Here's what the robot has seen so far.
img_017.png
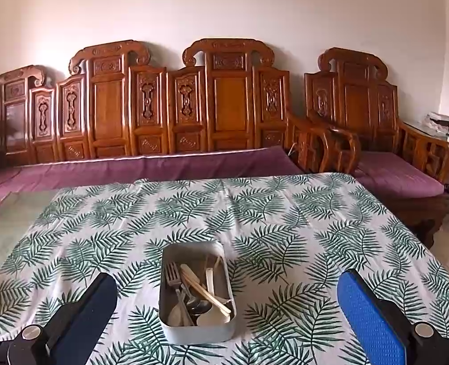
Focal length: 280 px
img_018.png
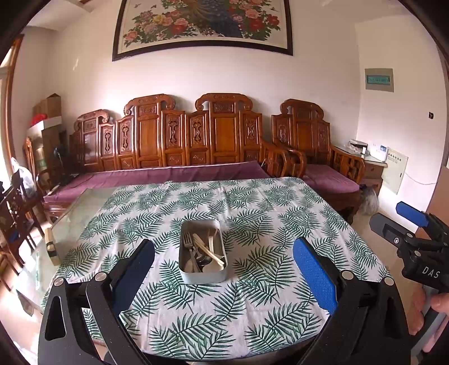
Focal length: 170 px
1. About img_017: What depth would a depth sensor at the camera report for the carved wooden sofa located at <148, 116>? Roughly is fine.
148 cm.
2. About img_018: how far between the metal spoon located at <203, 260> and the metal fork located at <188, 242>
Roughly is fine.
9 cm.
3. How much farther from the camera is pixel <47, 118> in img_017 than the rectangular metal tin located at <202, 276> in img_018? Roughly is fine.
105 cm.
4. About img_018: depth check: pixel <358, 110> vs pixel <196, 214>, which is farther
Pixel <358, 110>.
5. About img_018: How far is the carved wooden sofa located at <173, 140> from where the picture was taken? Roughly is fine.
145 cm.
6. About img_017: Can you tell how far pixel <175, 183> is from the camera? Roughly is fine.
91 cm.
